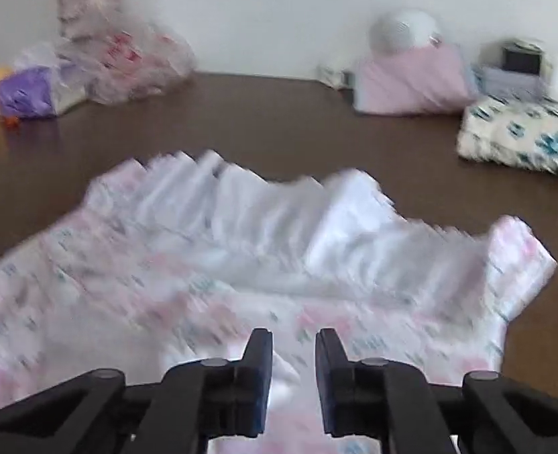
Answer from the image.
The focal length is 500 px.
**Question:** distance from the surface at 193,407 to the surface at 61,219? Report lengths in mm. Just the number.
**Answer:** 422

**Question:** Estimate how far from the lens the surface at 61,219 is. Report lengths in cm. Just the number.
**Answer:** 45.1

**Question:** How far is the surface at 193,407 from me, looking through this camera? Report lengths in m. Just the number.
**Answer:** 0.078

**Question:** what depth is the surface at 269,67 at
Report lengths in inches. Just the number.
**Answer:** 34.1

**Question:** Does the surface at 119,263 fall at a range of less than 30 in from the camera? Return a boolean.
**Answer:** true

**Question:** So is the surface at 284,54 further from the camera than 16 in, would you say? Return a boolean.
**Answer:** true

